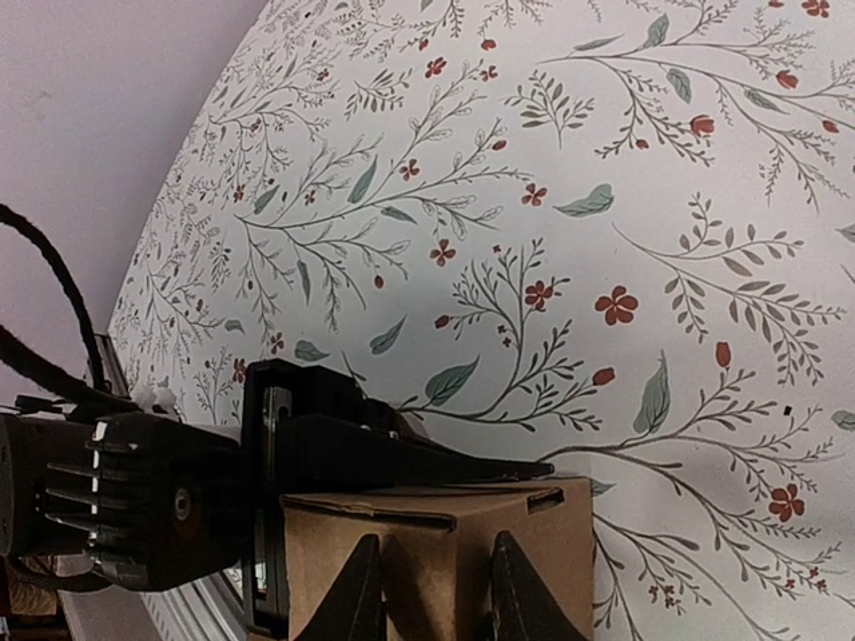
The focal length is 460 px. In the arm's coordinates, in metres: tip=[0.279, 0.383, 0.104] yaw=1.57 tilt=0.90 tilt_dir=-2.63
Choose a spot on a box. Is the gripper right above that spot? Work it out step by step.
Box: at (437, 533)
Going straight down, the gripper lands at: (434, 552)
Gap right in the picture ≈ 0.006 m
Gap up in the picture ≈ 0.006 m
Picture right, in the arm's axes = (cos(yaw), sin(yaw)) = (cos(1.57), sin(1.57)) = (0.001, 1.000)
Picture up, in the arm's axes = (-sin(yaw), cos(yaw)) = (-1.000, 0.001)
Move = gap right × picture right + gap up × picture up = 0.006 × (0.001, 1.000) + 0.006 × (-1.000, 0.001) = (-0.006, 0.006) m
Target = tip + move = (0.279, 0.383) + (-0.006, 0.006) = (0.273, 0.389) m
Length of the move = √((-0.006)² + 0.006²) = 0.008 m
Lined up (within 0.02 m)? 0.008 < 0.02, so yes
